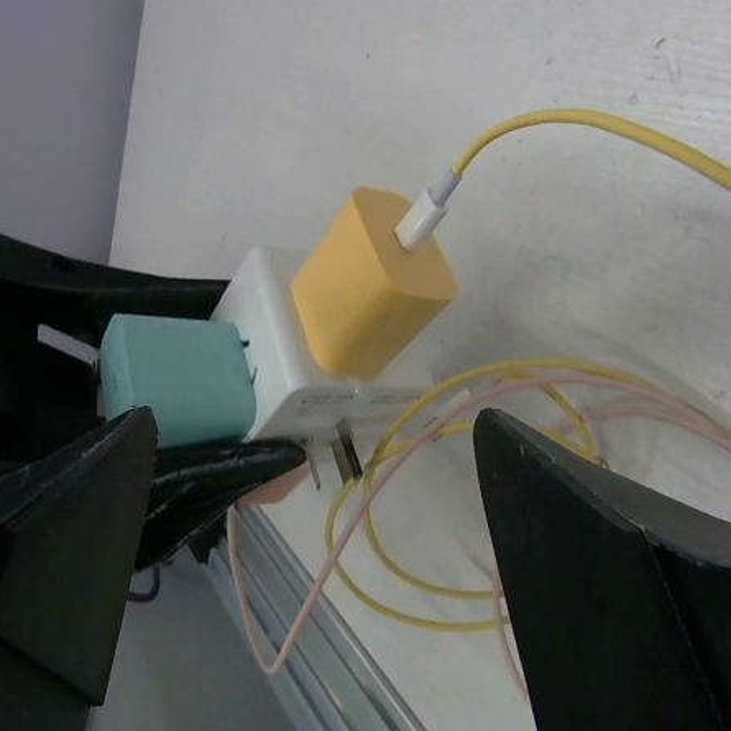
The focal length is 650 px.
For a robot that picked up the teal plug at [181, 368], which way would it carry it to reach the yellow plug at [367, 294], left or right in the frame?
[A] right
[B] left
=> A
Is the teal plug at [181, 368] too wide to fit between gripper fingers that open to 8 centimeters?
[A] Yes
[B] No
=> B
